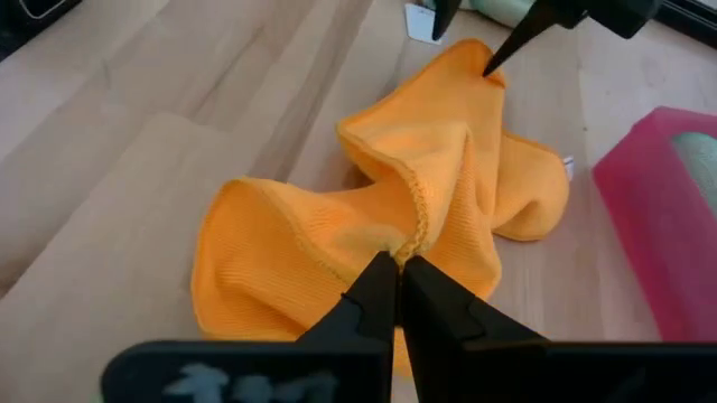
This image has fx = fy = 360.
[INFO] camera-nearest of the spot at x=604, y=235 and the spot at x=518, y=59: the spot at x=604, y=235
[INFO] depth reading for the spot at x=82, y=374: 157mm
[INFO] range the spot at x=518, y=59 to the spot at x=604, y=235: 197mm
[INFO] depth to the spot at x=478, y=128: 267mm
